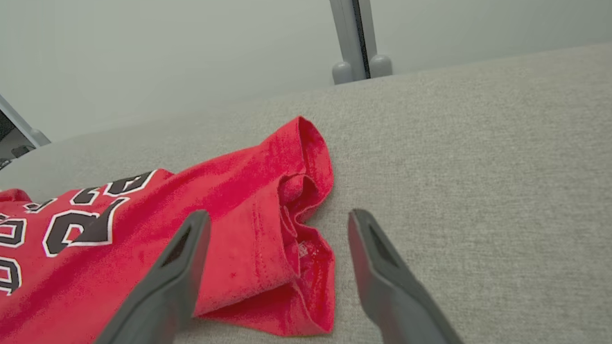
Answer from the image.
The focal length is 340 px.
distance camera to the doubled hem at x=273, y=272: 15.2 cm
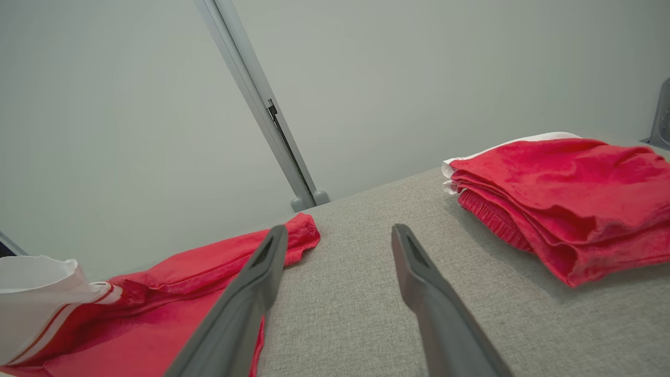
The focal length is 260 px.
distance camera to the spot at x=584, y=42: 51.8 cm
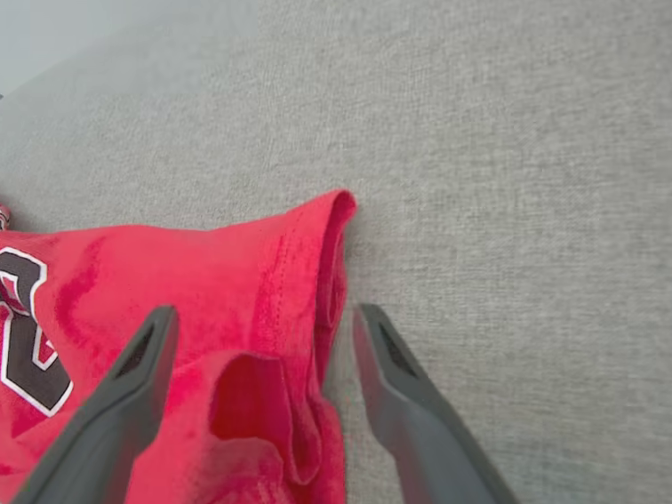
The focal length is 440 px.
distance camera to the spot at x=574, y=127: 15.4 cm
